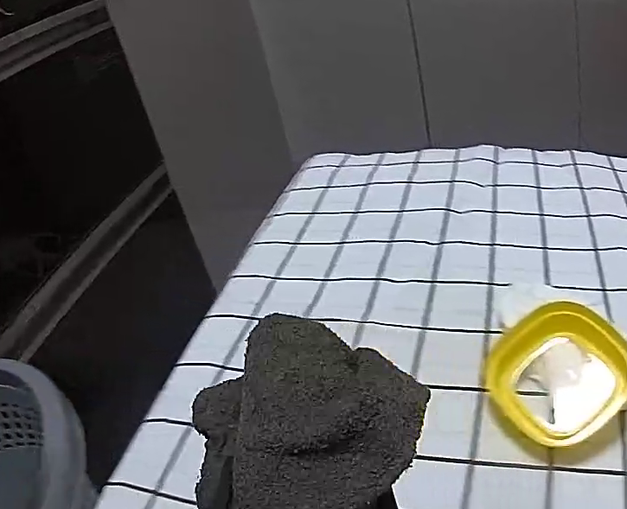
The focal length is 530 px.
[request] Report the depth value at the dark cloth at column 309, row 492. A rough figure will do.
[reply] around 10 cm
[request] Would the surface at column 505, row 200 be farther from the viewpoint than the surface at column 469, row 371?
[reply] yes
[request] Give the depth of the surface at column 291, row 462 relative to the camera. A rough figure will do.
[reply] around 10 cm
